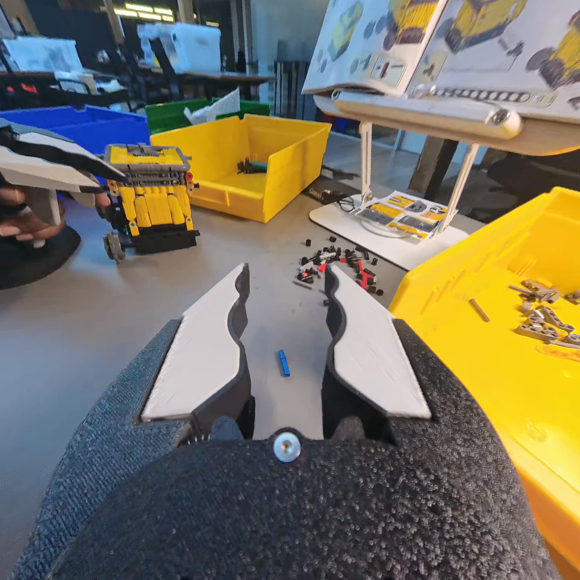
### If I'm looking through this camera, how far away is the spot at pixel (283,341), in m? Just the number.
0.229

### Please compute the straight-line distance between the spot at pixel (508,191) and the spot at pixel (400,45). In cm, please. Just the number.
182.1

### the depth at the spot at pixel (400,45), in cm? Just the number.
25.4

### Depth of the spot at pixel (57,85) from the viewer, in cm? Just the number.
155.1

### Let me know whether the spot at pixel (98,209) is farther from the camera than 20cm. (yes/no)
yes

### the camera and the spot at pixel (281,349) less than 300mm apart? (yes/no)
yes

